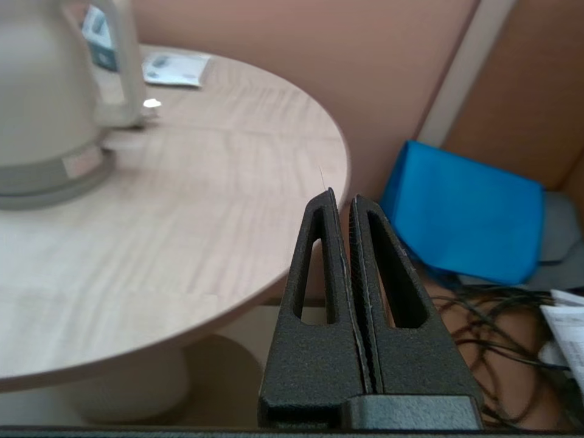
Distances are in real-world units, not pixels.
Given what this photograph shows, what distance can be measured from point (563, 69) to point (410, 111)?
0.924 ft

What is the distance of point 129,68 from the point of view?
0.357 metres

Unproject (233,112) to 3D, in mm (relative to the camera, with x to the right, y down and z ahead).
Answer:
(-79, -145, 539)

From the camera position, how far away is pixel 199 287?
333 millimetres

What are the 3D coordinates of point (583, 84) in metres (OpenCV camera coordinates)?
(0.542, -0.250, 0.688)

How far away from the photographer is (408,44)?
70.9 centimetres

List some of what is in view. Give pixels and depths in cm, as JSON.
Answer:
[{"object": "kettle", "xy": [10, 103], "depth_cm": 31.0}]

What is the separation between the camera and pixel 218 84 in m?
0.579

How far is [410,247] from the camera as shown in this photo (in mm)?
711

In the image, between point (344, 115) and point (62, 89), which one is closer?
point (62, 89)

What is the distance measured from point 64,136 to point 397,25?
1.903ft

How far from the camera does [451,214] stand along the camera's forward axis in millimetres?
739

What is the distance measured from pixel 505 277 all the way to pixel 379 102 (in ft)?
1.382

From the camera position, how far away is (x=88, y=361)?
28.0cm

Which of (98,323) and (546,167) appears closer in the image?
(98,323)

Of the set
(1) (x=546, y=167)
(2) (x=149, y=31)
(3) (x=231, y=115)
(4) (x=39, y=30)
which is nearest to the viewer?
(4) (x=39, y=30)

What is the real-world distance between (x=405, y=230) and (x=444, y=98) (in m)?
0.292

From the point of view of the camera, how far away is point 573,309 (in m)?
0.616
